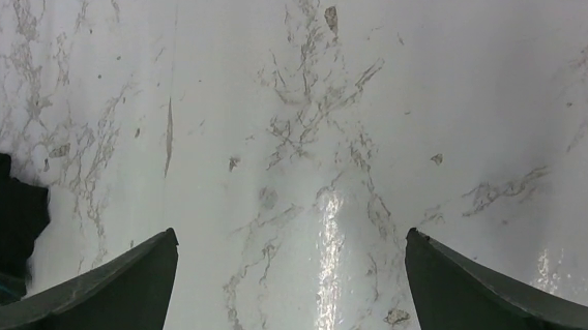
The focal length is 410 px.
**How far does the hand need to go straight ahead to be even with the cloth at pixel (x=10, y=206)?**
Roughly 0.12 metres.

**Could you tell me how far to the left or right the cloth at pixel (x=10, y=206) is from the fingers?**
Left 0.23 metres.

